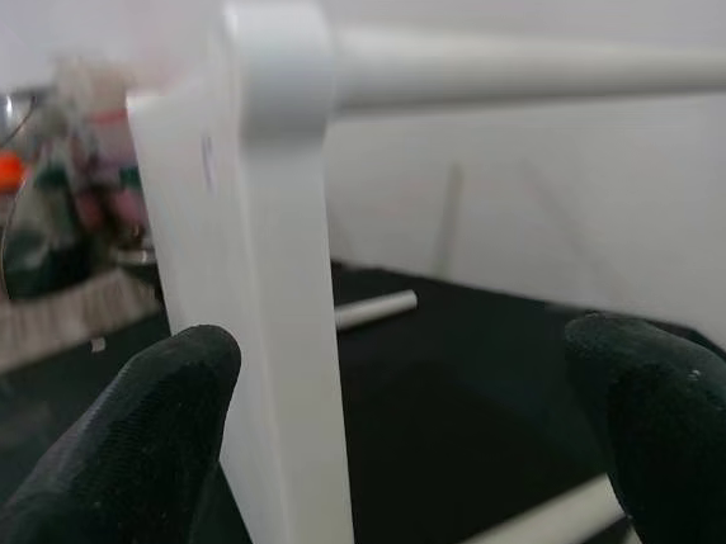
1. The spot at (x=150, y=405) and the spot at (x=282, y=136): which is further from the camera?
spot at (x=282, y=136)
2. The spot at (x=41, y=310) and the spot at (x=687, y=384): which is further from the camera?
spot at (x=41, y=310)
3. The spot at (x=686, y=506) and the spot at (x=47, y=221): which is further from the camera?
spot at (x=47, y=221)
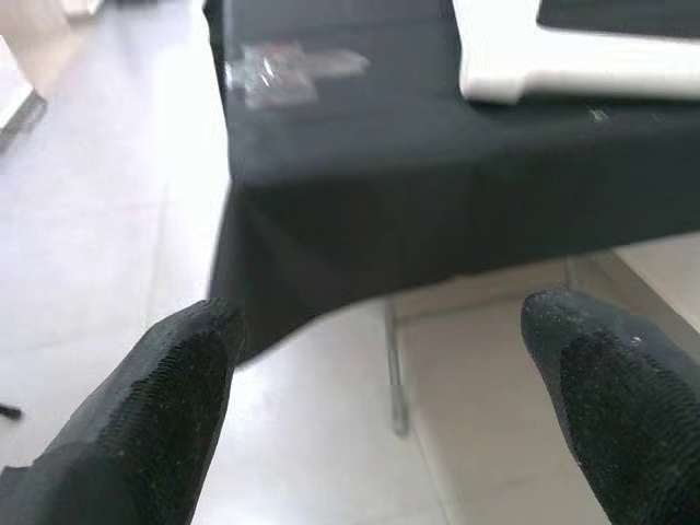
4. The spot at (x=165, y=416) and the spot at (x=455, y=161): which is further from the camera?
spot at (x=455, y=161)
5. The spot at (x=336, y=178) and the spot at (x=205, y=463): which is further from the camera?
spot at (x=336, y=178)
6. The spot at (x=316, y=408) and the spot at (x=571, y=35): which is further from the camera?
spot at (x=316, y=408)
